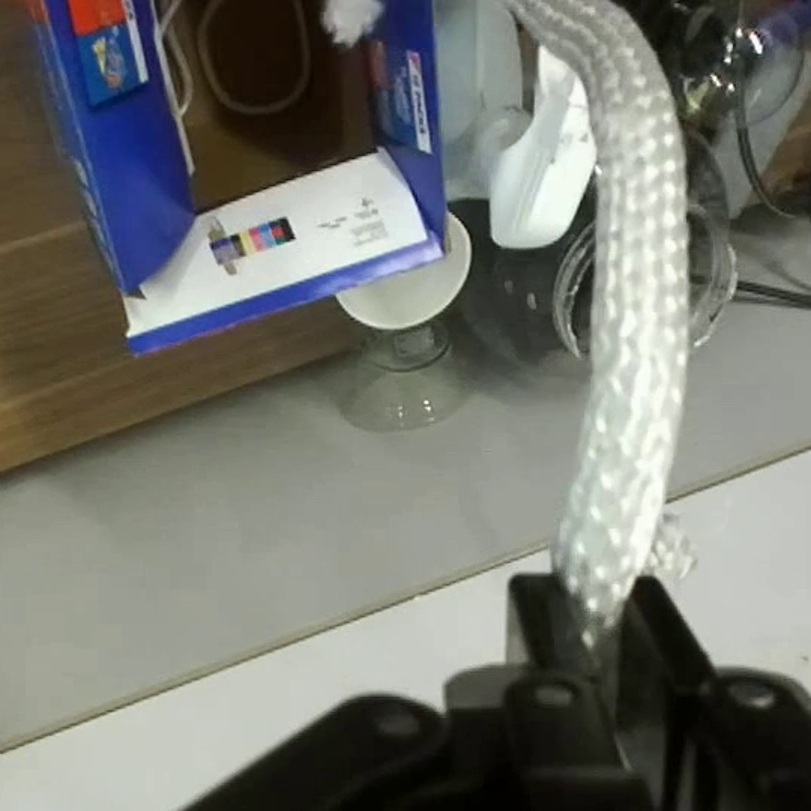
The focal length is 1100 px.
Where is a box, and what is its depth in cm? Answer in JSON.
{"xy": [256, 209], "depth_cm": 55.2}
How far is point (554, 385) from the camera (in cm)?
80.6
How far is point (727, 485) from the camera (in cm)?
70.4
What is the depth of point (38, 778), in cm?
62.6
